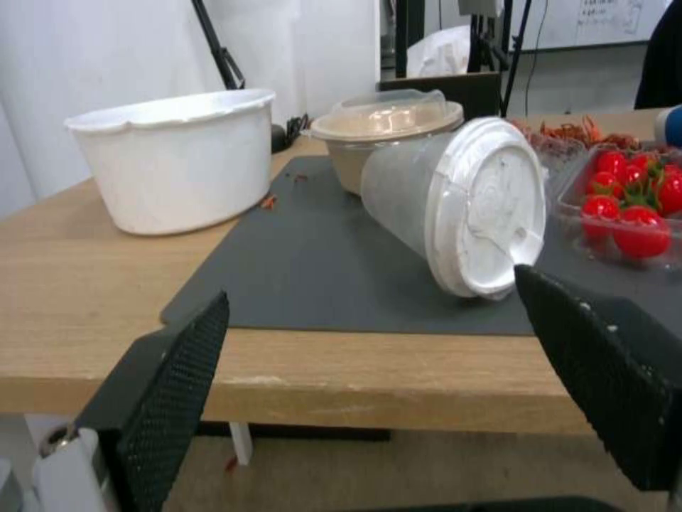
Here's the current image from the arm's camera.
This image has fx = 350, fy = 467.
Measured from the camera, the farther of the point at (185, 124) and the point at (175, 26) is the point at (175, 26).
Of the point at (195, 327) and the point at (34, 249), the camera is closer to the point at (195, 327).
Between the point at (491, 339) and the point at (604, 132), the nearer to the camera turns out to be the point at (491, 339).
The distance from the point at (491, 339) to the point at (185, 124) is 29.5 cm.
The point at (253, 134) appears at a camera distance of 38.4 cm.
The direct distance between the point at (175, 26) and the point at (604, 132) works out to 86.1 cm.
